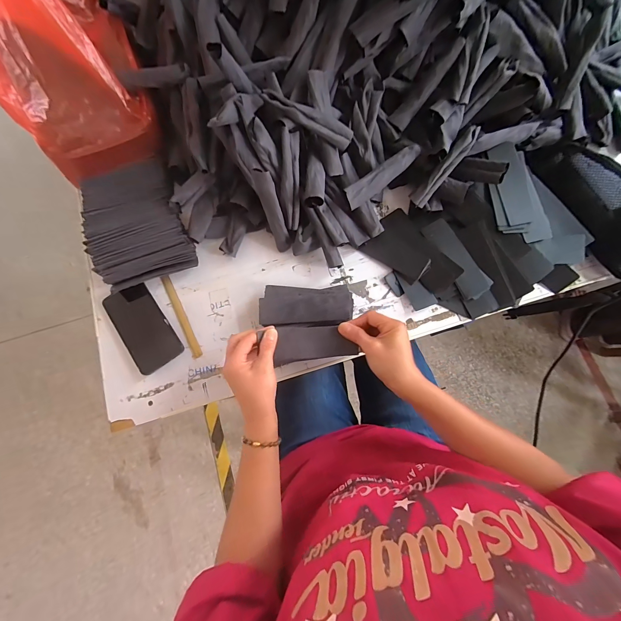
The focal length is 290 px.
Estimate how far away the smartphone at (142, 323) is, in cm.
51.0
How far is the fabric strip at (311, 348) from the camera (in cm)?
43.3
